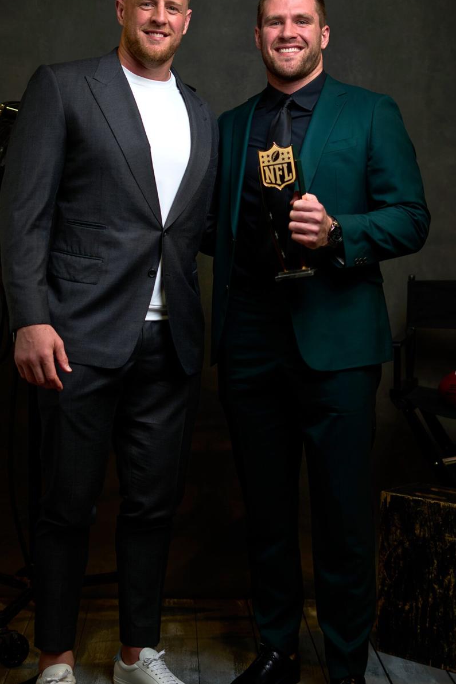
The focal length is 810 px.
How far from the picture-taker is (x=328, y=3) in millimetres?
2939

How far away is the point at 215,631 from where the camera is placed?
2.73m

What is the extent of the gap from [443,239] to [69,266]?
5.26 feet

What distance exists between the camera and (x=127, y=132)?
79.6 inches

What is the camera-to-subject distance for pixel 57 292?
203 centimetres

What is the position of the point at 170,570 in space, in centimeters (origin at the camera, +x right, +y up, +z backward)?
(-22, -87, -306)

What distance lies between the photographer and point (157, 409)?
219cm

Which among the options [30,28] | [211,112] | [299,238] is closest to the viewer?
[299,238]

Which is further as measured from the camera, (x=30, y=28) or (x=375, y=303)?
(x=30, y=28)

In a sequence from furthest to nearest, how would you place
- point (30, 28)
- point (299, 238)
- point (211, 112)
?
point (30, 28) → point (211, 112) → point (299, 238)

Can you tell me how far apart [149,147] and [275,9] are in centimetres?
49

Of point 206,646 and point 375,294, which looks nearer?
point 375,294

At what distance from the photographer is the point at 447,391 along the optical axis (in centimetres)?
266

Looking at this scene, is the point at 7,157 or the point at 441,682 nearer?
the point at 7,157

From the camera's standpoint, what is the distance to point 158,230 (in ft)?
6.80

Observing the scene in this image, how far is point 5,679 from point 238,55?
221cm

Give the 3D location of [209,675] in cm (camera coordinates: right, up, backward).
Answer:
(-6, -98, -239)

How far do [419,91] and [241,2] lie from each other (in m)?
0.73

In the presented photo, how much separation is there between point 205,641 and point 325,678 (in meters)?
0.45

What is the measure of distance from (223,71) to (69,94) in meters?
1.08

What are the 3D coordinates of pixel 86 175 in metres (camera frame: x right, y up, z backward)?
(-0.35, 0.42, -2.02)

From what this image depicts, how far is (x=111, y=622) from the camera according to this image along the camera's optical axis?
280cm

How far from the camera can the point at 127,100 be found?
6.71ft
